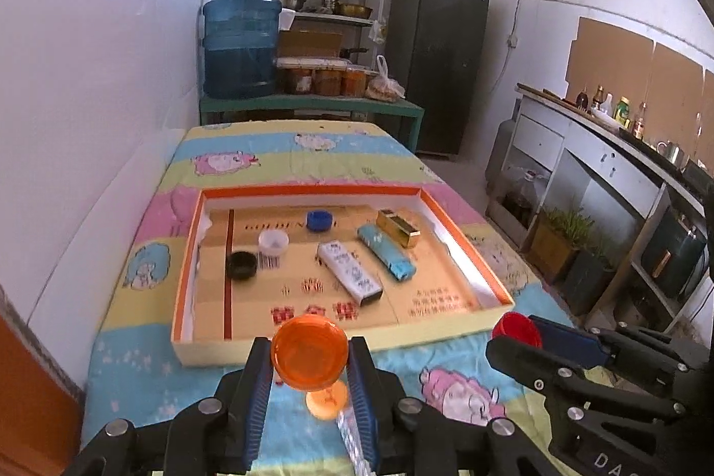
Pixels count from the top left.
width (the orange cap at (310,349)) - 0.03 metres
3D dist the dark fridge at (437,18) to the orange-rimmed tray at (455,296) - 2.08 metres
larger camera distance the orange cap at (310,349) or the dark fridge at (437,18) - the dark fridge
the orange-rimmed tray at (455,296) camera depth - 0.30 metres
